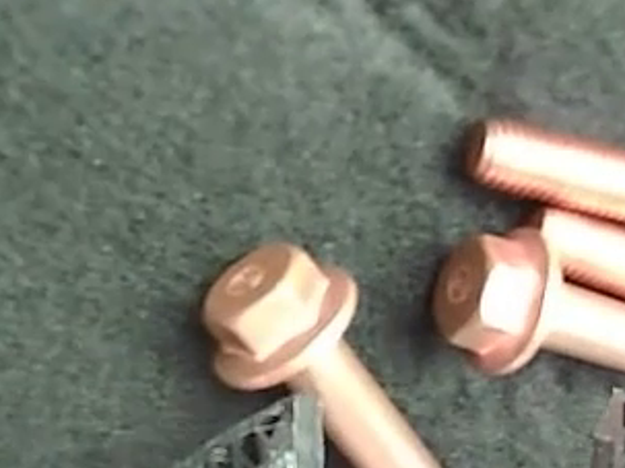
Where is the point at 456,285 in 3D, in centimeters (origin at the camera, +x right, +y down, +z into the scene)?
(2.0, 0.7, 12.6)

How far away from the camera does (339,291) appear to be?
0.399 ft

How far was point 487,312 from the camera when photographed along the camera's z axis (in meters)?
0.119

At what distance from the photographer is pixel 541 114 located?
0.127 m

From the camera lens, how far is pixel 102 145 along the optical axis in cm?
12.2

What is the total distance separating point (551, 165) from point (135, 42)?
55 mm

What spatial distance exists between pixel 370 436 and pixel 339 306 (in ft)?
0.067

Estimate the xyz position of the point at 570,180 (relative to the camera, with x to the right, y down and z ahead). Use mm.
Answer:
(34, -7, 122)

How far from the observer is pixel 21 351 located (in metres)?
0.128

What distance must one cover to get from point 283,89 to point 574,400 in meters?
0.065

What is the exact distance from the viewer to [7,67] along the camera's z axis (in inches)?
4.67

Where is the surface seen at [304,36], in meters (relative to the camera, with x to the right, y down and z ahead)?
(-0.001, -0.025, 0.121)

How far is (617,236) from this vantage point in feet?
0.417

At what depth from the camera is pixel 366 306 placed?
0.434 ft

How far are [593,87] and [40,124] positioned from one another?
72 millimetres

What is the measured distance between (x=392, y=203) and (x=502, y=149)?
1.7 centimetres

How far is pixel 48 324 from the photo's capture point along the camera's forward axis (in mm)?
128
